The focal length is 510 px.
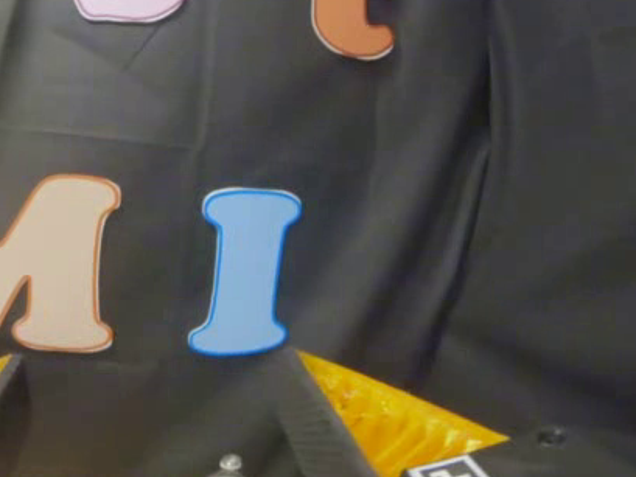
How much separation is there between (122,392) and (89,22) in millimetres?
707

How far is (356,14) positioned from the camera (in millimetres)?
832

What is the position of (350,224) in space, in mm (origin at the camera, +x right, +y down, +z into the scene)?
(58, -26, 877)

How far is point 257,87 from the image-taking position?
78.1cm

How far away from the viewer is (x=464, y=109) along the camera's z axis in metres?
0.896

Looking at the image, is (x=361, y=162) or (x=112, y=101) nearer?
(x=112, y=101)

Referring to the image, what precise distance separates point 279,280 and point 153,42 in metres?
0.496

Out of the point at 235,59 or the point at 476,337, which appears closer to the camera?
the point at 235,59

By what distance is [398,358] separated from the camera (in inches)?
36.96

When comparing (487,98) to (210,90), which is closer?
(210,90)

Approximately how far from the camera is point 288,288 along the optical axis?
0.848 m

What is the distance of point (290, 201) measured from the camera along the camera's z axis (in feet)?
2.710

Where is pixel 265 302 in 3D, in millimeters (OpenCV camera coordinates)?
(-84, 121, 833)

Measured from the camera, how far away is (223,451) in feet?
2.785

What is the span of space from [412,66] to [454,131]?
157mm

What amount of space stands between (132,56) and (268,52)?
9.06 inches

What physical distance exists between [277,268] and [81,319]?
33.2 cm

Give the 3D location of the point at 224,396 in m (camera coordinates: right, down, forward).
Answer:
(-0.143, 0.321, 0.838)

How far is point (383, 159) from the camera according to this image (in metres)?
0.885

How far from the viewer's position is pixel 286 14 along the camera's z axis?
79.2 centimetres

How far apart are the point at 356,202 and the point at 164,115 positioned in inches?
14.64
